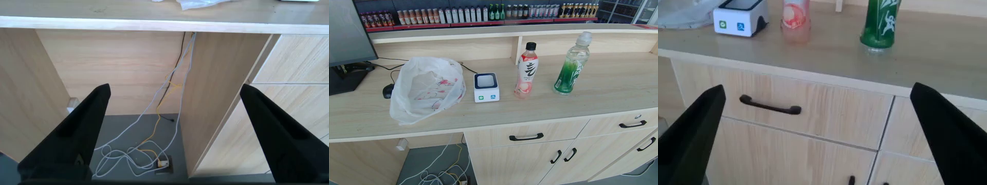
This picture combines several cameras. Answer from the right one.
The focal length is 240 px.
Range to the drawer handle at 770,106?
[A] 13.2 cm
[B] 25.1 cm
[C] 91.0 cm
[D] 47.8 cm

[D]

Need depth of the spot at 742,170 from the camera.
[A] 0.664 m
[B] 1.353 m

[A]

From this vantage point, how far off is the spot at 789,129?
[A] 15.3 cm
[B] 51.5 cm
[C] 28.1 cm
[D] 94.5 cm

[B]

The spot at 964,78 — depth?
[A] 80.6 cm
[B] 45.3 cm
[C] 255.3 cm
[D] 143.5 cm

[B]

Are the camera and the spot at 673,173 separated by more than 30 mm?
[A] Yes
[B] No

[A]

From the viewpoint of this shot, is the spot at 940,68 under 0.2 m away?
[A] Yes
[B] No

[B]

